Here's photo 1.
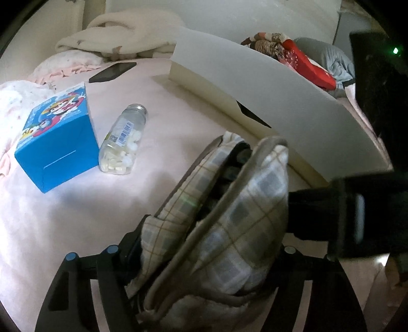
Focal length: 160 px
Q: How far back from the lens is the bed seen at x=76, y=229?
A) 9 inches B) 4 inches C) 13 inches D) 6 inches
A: B) 4 inches
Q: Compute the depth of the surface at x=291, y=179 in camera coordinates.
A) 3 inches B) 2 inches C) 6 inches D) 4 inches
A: C) 6 inches
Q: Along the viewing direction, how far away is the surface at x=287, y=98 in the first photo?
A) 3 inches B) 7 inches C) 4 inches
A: C) 4 inches
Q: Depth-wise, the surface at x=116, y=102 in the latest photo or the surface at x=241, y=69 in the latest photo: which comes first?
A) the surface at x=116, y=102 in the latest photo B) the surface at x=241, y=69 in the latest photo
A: B) the surface at x=241, y=69 in the latest photo
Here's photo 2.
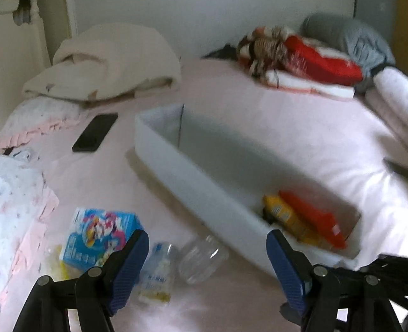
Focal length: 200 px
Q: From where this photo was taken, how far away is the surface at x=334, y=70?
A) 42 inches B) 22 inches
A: B) 22 inches
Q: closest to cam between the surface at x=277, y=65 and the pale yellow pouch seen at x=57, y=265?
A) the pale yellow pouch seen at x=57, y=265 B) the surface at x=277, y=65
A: A) the pale yellow pouch seen at x=57, y=265
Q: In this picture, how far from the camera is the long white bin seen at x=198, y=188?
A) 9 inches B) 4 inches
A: A) 9 inches
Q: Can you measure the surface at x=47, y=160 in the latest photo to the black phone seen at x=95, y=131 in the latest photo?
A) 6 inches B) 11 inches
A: A) 6 inches
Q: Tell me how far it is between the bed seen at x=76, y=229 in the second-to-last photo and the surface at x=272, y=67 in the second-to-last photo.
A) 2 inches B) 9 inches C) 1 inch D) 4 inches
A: B) 9 inches
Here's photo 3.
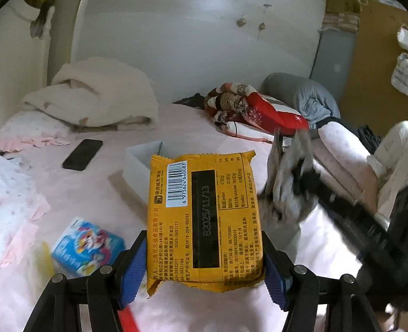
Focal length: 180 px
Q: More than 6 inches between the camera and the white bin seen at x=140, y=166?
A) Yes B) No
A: A) Yes
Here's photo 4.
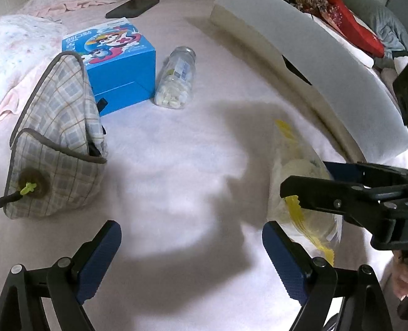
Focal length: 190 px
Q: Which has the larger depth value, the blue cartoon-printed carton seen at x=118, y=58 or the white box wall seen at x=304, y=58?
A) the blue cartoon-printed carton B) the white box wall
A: B) the white box wall
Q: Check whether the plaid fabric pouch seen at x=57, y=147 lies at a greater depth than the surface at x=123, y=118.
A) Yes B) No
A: B) No
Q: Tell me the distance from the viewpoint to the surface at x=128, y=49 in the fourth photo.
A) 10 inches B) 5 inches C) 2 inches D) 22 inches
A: B) 5 inches
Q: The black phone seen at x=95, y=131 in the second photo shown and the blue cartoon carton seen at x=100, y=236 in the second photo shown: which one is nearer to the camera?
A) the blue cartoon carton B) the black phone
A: A) the blue cartoon carton
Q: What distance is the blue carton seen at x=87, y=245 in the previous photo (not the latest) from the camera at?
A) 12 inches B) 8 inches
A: B) 8 inches
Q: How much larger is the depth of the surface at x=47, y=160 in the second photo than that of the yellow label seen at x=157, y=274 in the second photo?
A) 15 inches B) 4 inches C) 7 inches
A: C) 7 inches
